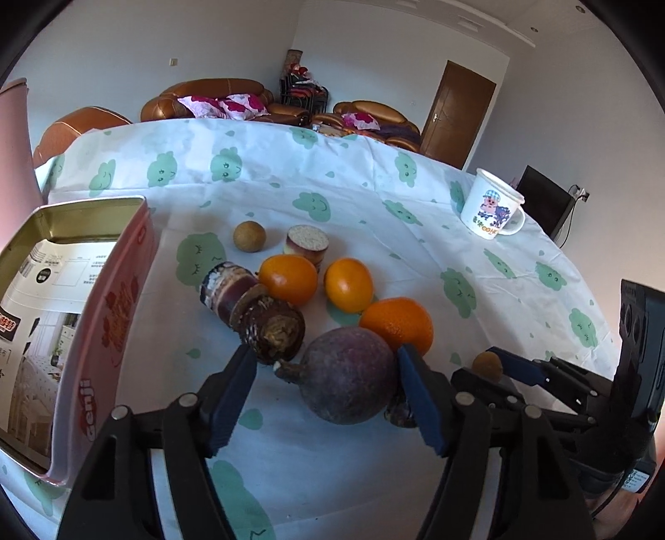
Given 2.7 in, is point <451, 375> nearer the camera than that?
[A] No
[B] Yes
[A] No
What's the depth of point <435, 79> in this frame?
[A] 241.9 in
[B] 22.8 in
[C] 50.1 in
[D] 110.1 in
[D] 110.1 in
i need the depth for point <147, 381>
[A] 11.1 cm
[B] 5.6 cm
[A] 11.1 cm
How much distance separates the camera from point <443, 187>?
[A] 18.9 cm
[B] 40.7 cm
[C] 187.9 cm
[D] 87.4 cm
[B] 40.7 cm
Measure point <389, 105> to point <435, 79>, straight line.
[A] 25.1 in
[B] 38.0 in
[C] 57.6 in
[B] 38.0 in
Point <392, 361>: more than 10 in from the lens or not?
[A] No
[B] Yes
[A] No
